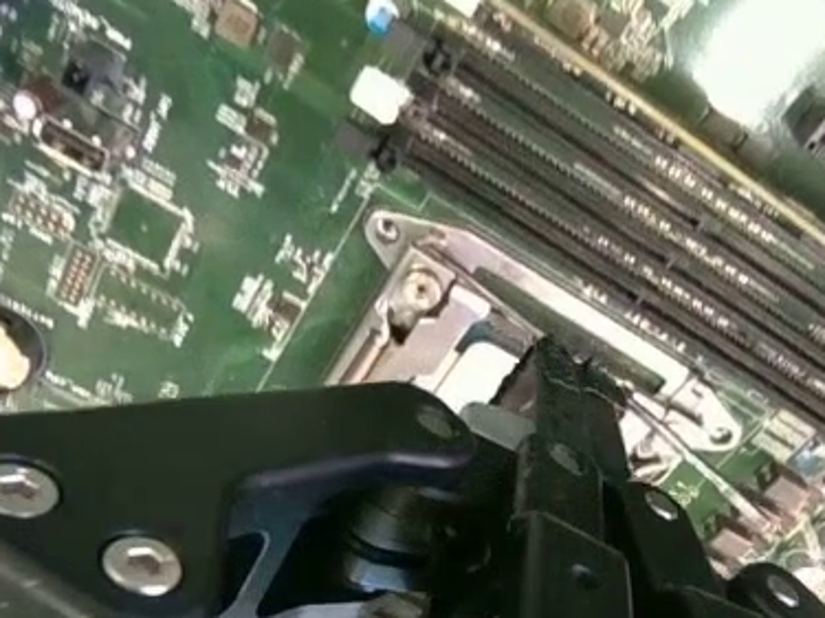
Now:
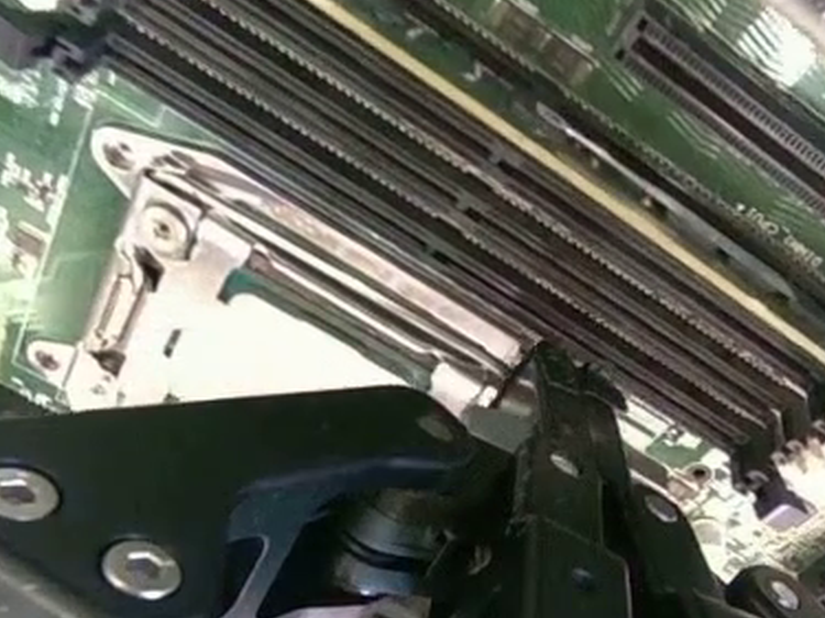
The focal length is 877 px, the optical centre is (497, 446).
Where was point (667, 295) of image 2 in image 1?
[821, 327]
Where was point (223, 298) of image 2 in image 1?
[460, 348]
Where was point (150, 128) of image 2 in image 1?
[415, 212]
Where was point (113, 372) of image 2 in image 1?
hidden
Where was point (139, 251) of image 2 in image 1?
[392, 311]
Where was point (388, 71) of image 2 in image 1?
[623, 162]
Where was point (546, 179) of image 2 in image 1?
[738, 240]
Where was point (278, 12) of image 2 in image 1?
[545, 120]
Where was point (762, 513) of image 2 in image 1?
out of view
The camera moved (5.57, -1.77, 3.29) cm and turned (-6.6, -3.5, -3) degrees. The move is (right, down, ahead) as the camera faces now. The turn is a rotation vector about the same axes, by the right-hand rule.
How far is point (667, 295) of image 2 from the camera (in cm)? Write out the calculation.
Match in image 1: (821, 327)
Lens distortion: small
Without the rotation = (821, 327) rotated by (6.6, 3.5, 3) degrees = (900, 237)
Disparity in x = 900 - 667 = 233 px
Pixels from centre = 900 - 497 = 403 px
Depth = (focal length · move right - pixels from centre · move ahead) / disparity = (877 · 5.57 - 403 · 3.29) / 233 = (4884.89 - 1325.87) / 233 = 3559.02 / 233 = 15.3 cm
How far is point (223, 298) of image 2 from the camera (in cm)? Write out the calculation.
Match in image 1: (460, 348)
Lens distortion: small
Without the rotation = (460, 348) rotated by (6.6, 3.5, 3) degrees = (521, 244)
Disparity in x = 521 - 223 = 298 px
Pixels from centre = 521 - 497 = 24 px
Depth = (focal length · move right - pixels from centre · move ahead) / disparity = (877 · 5.57 - 24 · 3.29) / 298 = (4884.89 - 78.96) / 298 = 4805.93 / 298 = 16.1 cm
